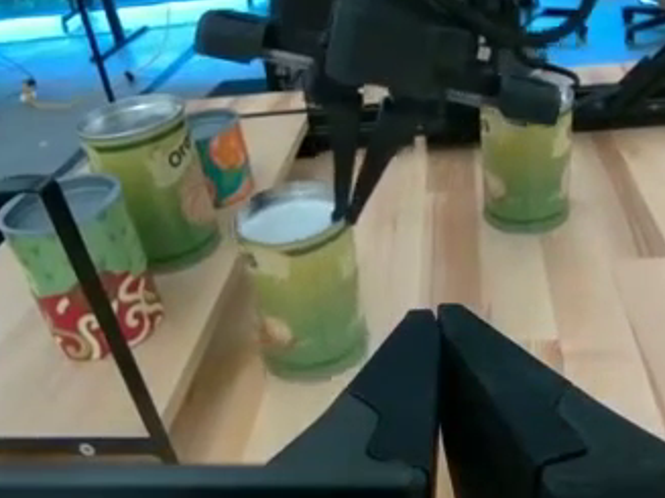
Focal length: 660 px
<question>depth check: point <482, 261> beyond the green-labelled can located at <299, 279>? Answer yes or no.</question>
<answer>yes</answer>
<question>In this image, is point <375, 362> over 2 inches away from the camera? Answer yes or no.</question>
<answer>yes</answer>
<question>How far is the green-labelled can located at <299, 279> located from point <186, 151>?</question>
<answer>4.9 inches</answer>
